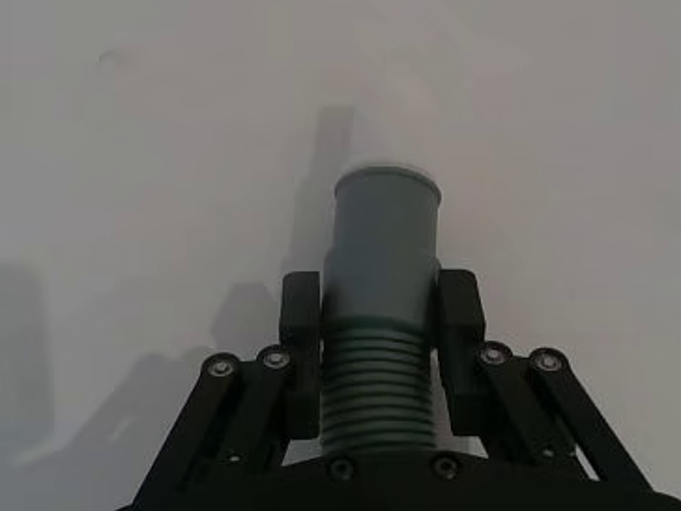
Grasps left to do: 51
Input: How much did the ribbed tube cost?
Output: Can't tell from the photo
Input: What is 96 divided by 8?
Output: 12
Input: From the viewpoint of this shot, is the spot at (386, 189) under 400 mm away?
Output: yes
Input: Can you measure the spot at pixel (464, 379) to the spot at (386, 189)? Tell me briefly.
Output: Just about 47 mm.
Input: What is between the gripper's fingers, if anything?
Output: A grey-green tube with a ribbed section
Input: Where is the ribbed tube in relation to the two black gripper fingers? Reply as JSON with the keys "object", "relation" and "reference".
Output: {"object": "ribbed tube", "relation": "between", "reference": "two black gripper fingers"}
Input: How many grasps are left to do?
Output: 51 grasps
